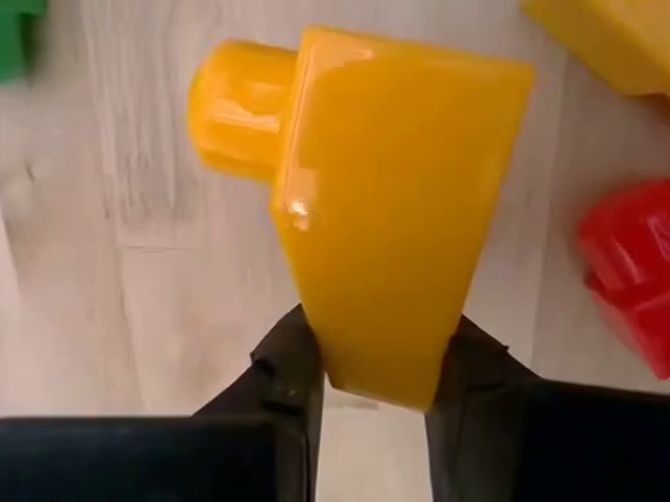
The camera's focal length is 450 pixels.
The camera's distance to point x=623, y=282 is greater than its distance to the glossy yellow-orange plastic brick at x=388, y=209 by 3.9 cm.
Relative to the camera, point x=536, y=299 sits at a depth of 13.8 cm.
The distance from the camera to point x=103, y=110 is 14.2 cm.
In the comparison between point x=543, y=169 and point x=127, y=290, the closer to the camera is point x=543, y=169.
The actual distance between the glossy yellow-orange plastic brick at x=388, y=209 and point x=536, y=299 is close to 8.6 cm.
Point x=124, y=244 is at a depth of 15.4 cm.
